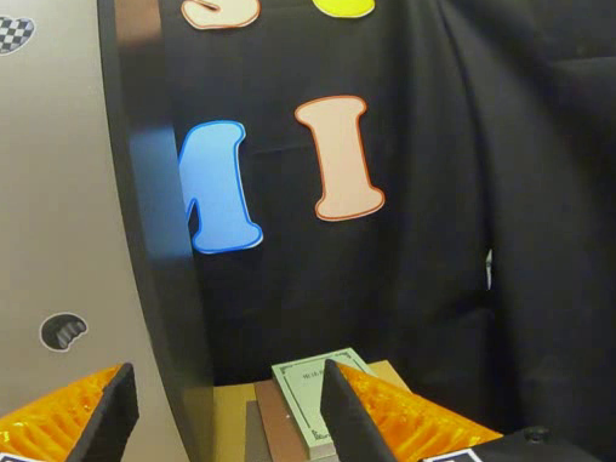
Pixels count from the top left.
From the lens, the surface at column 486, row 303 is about 0.837 m away.
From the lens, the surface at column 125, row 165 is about 0.282 m away.
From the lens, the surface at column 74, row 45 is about 0.239 m away.
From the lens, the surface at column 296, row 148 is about 0.801 m away.
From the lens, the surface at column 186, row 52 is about 0.710 m away.
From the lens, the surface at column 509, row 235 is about 0.741 m away.
